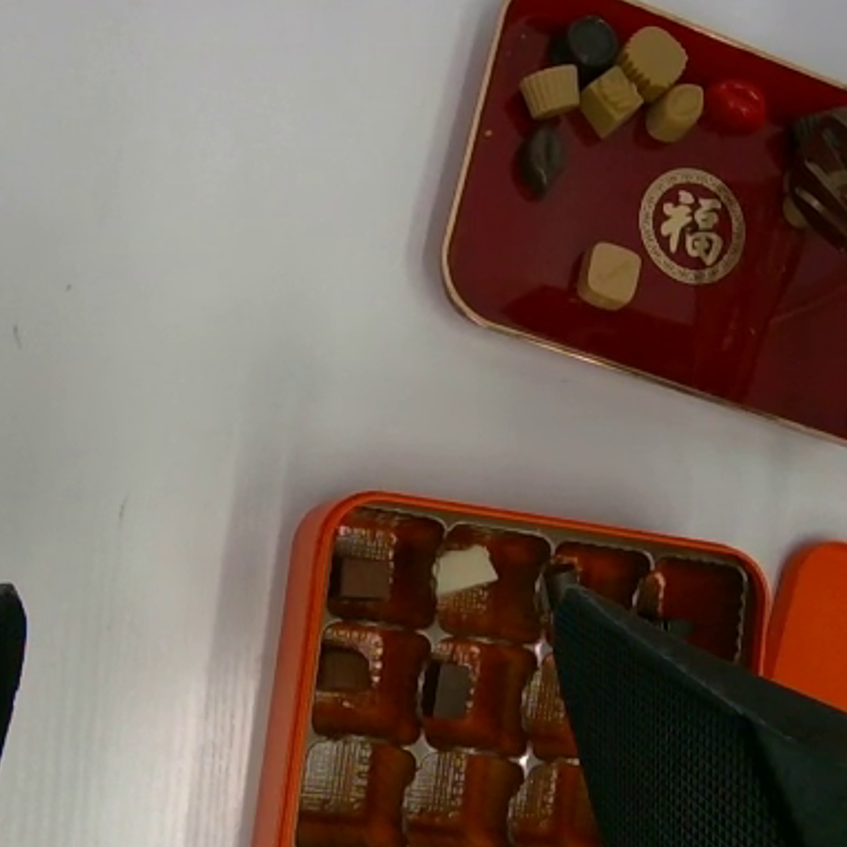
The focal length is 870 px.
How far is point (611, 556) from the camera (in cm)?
34.3
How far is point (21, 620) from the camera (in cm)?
15.1
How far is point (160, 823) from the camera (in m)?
0.345
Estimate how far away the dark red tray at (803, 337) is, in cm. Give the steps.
True span ≈ 16.2 cm
Edges: (653, 377), (757, 53)
Apparent span = √((757 − 653)² + (377 − 53)²) = 340 px
Distance from the camera = focal length × true span ÷ apparent span = 870 × 16.2 ÷ 340 = 41.5 cm
